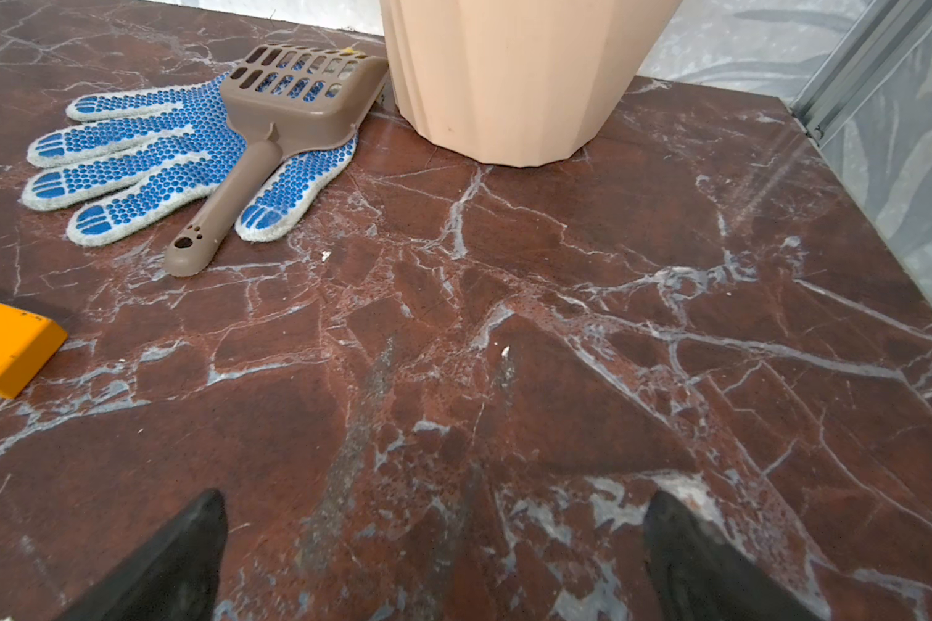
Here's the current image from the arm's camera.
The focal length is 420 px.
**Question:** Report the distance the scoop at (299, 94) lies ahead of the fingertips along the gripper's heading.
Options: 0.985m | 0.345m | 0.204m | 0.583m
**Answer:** 0.204m

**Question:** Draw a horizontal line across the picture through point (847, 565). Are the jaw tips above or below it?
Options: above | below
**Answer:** above

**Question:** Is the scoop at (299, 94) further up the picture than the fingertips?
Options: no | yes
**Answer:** yes

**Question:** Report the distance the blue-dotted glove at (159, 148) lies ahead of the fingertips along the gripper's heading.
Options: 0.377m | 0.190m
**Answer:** 0.190m

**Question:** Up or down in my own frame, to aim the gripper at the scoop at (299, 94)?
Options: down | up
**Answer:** up

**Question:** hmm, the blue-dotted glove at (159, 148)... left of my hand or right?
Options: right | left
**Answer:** left

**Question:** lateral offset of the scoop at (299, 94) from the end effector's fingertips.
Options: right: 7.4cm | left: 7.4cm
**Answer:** left: 7.4cm

